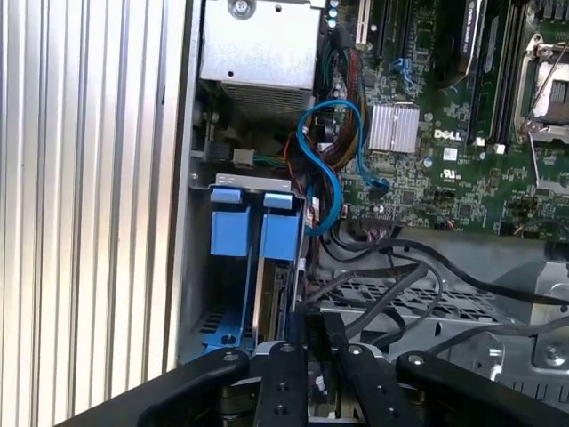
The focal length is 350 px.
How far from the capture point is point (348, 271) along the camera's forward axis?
1.139 feet

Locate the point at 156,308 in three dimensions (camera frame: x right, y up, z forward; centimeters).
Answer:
(-13.7, -9.7, 37.5)

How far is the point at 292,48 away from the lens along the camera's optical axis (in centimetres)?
18.9

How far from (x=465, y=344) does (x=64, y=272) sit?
38.4 cm

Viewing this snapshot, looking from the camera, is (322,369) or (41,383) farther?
(41,383)

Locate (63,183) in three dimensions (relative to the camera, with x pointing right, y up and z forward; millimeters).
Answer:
(-229, 35, 360)

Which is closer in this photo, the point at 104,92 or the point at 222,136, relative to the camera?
the point at 222,136

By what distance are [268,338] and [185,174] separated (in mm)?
111

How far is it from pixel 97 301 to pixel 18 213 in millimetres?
123

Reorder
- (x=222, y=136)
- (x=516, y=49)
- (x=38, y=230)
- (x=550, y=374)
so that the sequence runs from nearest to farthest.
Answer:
(x=222, y=136) → (x=550, y=374) → (x=516, y=49) → (x=38, y=230)

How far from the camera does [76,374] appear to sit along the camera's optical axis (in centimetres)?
38.1

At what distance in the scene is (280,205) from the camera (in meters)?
0.201

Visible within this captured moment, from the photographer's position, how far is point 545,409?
0.080 m

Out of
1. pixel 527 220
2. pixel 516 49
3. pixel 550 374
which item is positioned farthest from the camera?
pixel 527 220

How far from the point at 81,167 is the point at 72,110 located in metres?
0.058

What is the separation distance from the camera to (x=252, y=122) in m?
0.313

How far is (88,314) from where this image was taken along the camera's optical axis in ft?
1.229

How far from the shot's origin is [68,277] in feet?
1.214

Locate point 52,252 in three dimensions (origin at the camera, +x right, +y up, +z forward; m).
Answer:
(-0.246, -0.036, 0.367)

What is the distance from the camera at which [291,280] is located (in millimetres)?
218

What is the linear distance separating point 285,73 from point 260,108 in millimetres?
64

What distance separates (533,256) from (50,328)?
51.6 cm

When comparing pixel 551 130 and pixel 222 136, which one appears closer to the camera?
pixel 222 136
